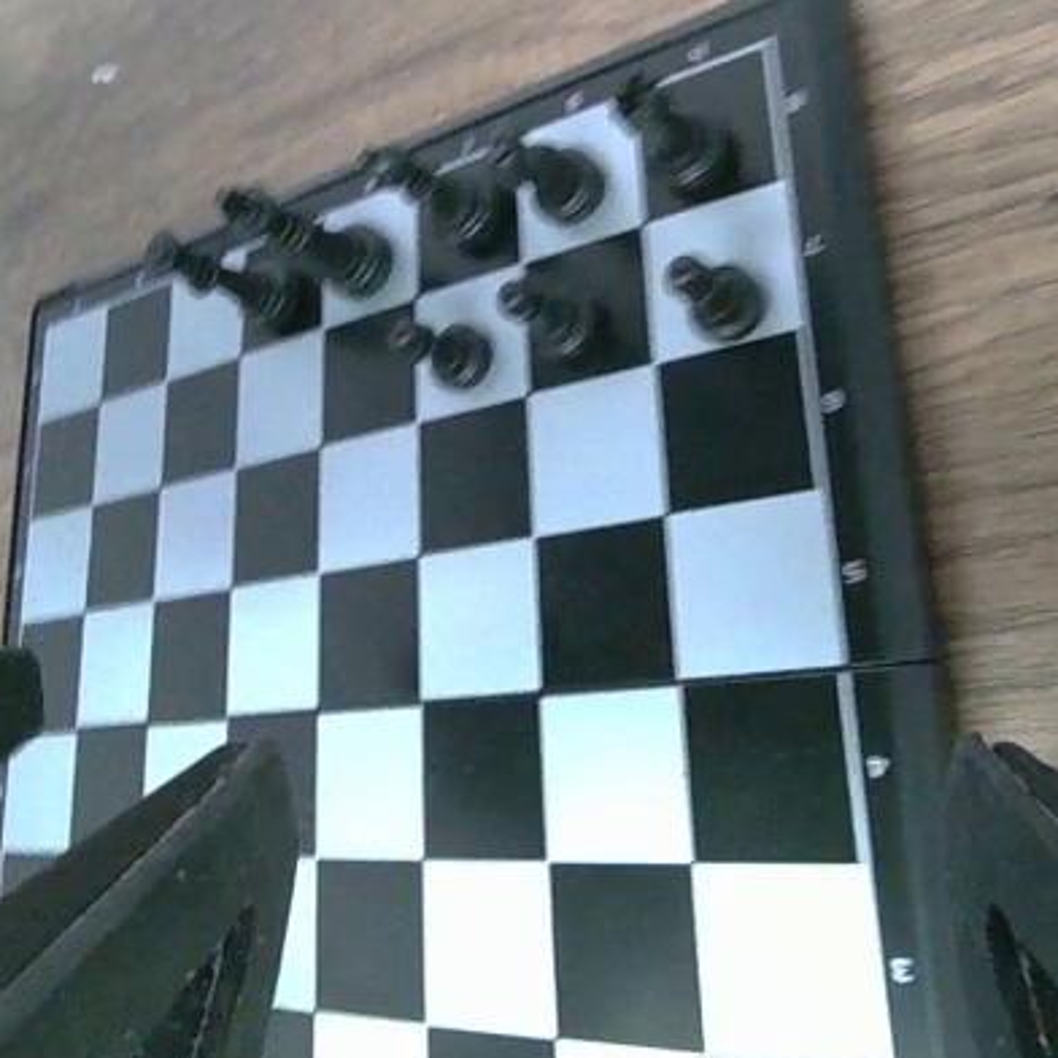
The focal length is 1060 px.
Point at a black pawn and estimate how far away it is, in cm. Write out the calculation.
Pixel: (727, 306)
Edges: (692, 315), (738, 269)
Span in the image = sqrt((738 - 692)**2 + (315 - 269)**2) = 65 px
Physical span ~ 1.2 cm
Depth = focal length * physical span / span in the image = 1060 * 1.2 / 65 = 19.6 cm
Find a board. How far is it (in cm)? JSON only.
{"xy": [570, 630], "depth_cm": 21.5}
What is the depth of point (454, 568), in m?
0.234
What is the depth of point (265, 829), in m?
0.093
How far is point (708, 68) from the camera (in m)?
0.226
